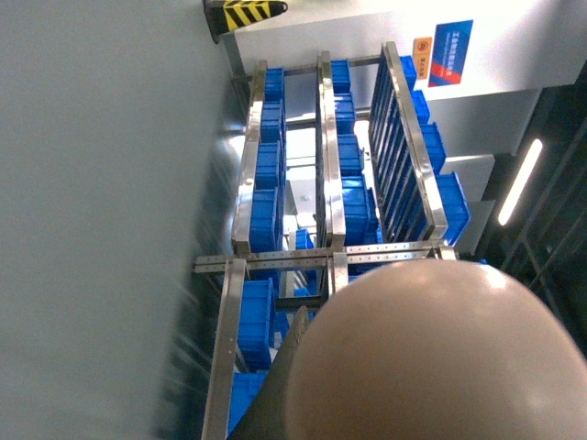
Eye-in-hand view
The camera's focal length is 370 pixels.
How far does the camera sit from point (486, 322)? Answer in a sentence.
Relative to the camera, point (486, 322) sits at a depth of 2.9 in.
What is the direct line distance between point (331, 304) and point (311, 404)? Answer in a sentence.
In the real scene, point (331, 304) and point (311, 404) are separated by 1.0 in, point to point.
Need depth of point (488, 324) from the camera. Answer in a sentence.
Seen from the camera, point (488, 324) lies at a depth of 2.9 in.
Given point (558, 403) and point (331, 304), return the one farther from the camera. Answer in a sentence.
Looking at point (558, 403) and point (331, 304), the one further back is point (331, 304).
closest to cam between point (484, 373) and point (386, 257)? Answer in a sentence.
In this photo, of point (484, 373) and point (386, 257), the one closer to the camera is point (484, 373).
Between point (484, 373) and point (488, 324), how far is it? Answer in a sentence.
As the crow flies, point (488, 324) to point (484, 373) is 0.4 in.
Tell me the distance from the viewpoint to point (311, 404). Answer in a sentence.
Measured from the camera, point (311, 404) is 3.1 in away.
